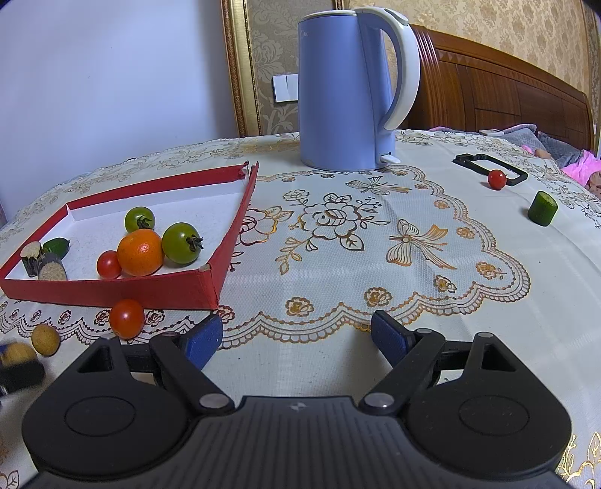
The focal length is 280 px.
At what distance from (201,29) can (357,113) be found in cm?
76.9

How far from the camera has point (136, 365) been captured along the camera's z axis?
79mm

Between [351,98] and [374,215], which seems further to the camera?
[351,98]

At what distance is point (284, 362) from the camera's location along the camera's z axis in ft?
0.483

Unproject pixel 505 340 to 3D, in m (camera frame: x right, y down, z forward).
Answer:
(0.129, 0.055, 0.133)

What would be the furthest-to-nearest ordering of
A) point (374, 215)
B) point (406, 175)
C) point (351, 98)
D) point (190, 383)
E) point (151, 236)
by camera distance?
1. point (406, 175)
2. point (351, 98)
3. point (374, 215)
4. point (151, 236)
5. point (190, 383)

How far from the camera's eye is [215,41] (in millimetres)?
712

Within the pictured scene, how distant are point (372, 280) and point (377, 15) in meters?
0.308

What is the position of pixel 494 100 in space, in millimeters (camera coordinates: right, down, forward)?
(840, -642, 851)

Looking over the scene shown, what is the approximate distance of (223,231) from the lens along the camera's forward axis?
0.865 ft

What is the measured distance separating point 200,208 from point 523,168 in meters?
0.536

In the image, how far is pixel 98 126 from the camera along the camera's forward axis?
75.6 cm

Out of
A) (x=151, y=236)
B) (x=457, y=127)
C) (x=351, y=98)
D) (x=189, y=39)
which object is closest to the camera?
(x=151, y=236)

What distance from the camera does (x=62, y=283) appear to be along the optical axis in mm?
170

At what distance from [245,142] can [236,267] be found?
0.433 meters

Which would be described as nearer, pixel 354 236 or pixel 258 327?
pixel 258 327

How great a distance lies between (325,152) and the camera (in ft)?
1.210

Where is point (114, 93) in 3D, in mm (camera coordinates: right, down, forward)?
(-646, -555, 715)

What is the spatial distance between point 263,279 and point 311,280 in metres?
0.036

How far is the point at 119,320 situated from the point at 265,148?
43.2 cm

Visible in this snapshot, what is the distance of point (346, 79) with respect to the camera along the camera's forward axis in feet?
1.004

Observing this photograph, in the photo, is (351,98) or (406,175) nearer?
(351,98)

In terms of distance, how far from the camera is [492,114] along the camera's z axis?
87.4 centimetres
